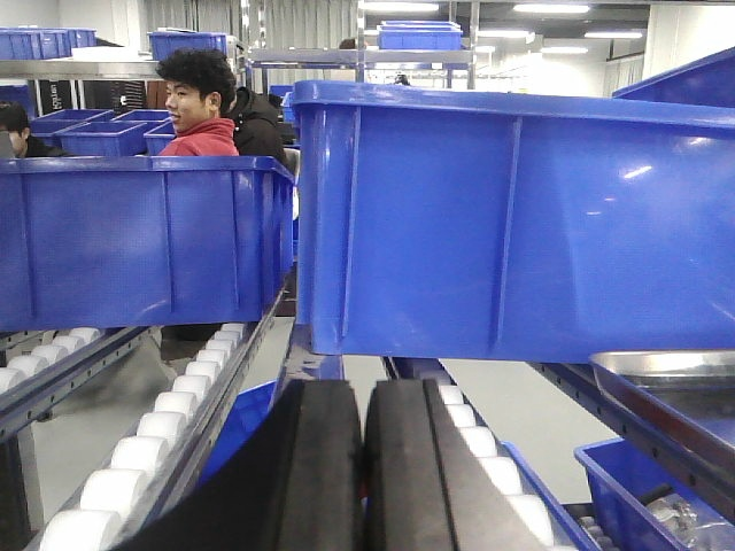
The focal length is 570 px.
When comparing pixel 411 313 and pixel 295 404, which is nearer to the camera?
pixel 295 404

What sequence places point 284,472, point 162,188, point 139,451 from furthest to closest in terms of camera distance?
point 162,188, point 139,451, point 284,472

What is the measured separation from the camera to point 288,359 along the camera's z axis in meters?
0.370

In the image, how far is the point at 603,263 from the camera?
0.392 meters

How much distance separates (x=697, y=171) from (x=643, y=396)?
0.160 m

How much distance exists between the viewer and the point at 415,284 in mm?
382

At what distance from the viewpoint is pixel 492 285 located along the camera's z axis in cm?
38.8

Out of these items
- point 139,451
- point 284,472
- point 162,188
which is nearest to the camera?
point 284,472

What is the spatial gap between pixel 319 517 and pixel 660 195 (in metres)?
0.388

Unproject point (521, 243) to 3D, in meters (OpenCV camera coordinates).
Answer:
(0.113, -0.004, 0.383)

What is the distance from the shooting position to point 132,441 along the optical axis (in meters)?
0.327

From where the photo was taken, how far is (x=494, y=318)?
1.287 ft

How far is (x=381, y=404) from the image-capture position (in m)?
0.096

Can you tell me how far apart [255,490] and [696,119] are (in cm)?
39.4

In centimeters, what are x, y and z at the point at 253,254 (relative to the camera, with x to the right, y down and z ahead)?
(-11.0, 0.4, 62.2)

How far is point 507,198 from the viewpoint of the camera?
14.77 inches

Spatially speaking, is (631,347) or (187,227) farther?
(187,227)

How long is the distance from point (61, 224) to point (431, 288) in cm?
39.3

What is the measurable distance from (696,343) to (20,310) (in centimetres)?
59.9

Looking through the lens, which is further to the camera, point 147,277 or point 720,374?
point 147,277

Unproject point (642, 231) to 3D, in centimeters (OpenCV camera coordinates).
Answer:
(19.7, -1.3, 39.1)

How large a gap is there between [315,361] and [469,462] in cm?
29.5

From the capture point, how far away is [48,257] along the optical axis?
572 mm
